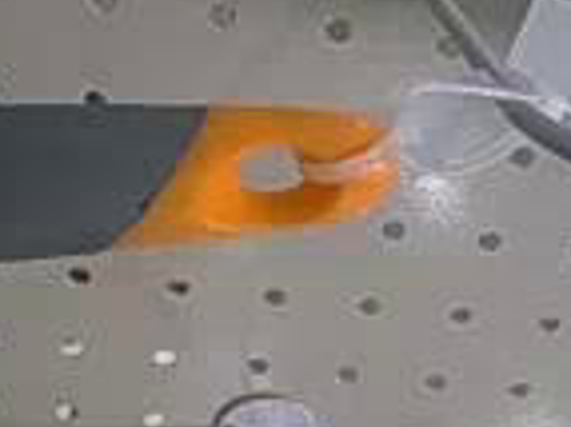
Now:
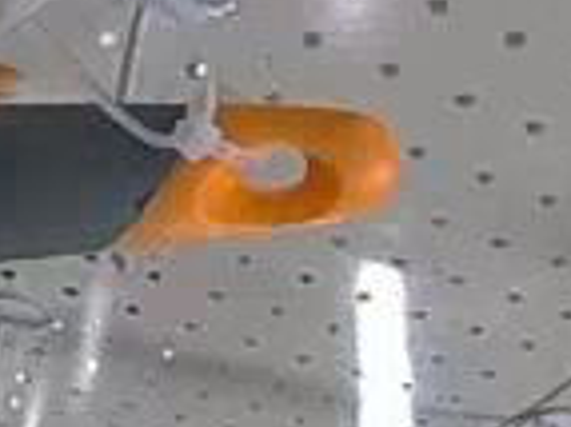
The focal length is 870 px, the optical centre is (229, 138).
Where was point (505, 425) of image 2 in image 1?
out of view
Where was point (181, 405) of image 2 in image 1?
out of view
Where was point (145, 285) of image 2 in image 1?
out of view
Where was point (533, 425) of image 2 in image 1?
out of view
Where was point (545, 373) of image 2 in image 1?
out of view
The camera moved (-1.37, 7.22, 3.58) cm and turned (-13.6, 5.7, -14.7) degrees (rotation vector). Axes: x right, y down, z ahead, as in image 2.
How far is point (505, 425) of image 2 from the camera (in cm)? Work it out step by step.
Match in image 1: out of view, so can't triangulate
Depth by eye ≈ 45.6 cm
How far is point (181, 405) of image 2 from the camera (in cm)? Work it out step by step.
Match in image 1: out of view, so can't triangulate
Depth by eye ≈ 45.6 cm
